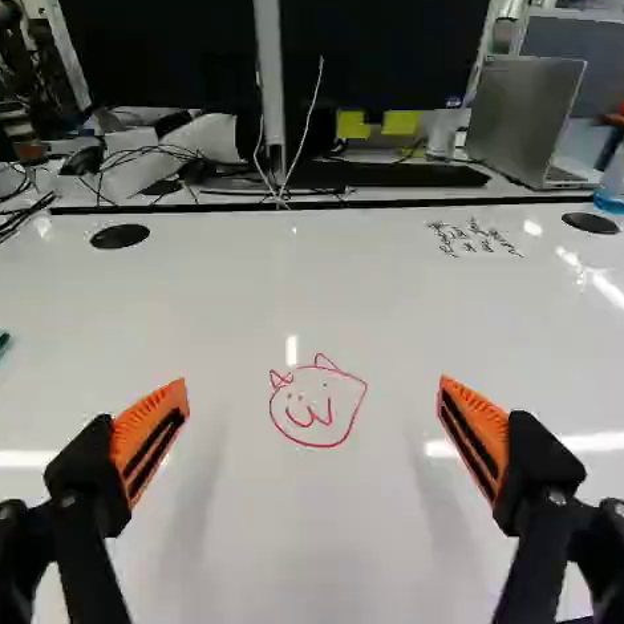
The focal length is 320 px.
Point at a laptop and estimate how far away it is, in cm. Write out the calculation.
Position in the image: (527, 118)
Opposite edges: (524, 57), (528, 187)
Size in the image = √((528 - 524)² + (187 - 57)²) = 130 px
Actual size ≈ 26.8 cm
Distance = focal length · actual size / size in the image = 320 · 26.8 / 130 = 66.0 cm
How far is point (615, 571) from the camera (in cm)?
9.0
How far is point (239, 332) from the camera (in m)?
0.35
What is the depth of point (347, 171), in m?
0.71
